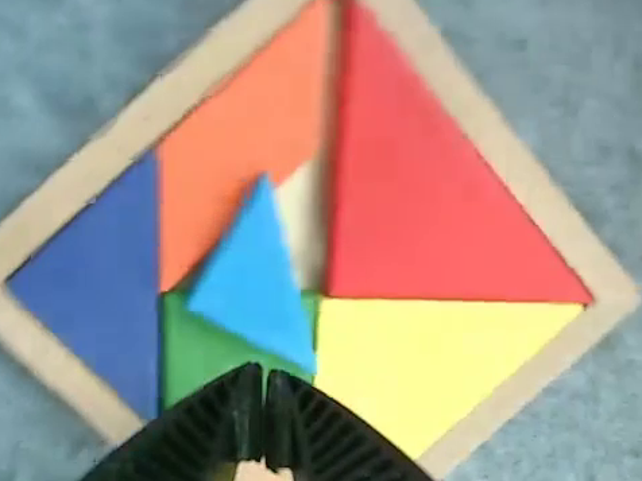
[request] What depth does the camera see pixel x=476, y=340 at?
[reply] Approx. 15.6 cm
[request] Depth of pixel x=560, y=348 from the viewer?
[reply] Approx. 16.0 cm
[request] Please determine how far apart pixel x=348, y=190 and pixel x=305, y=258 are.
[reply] Approx. 2.0 cm
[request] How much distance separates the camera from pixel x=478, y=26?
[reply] Approx. 15.5 cm
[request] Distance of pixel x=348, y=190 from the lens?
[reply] Approx. 14.5 cm
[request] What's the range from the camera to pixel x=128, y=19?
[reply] Approx. 14.2 cm
